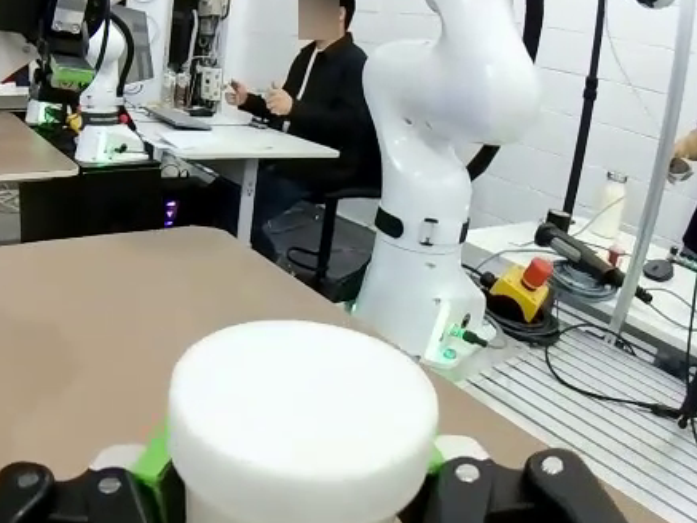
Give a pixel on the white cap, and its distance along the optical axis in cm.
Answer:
(305, 431), 9.4 cm

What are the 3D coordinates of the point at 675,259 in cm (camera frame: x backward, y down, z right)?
(-121.4, -0.1, 77.4)

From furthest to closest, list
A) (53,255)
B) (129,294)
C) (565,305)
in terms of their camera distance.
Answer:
(565,305)
(53,255)
(129,294)

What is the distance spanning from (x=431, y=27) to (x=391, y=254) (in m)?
2.712

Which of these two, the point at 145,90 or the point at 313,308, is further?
the point at 145,90

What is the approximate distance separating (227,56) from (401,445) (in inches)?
193.74

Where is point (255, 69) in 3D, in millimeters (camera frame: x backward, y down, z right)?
(-4307, -1507, -707)

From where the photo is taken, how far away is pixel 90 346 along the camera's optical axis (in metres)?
0.410

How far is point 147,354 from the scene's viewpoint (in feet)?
1.357

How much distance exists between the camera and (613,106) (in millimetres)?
2374

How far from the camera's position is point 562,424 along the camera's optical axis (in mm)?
638

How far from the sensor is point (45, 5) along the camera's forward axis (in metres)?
0.336

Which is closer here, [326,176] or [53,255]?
[53,255]

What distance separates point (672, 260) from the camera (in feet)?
3.987

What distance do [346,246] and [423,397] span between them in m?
3.196

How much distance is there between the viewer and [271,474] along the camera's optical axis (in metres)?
0.085

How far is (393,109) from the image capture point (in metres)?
0.663

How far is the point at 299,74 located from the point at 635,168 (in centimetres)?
155.9
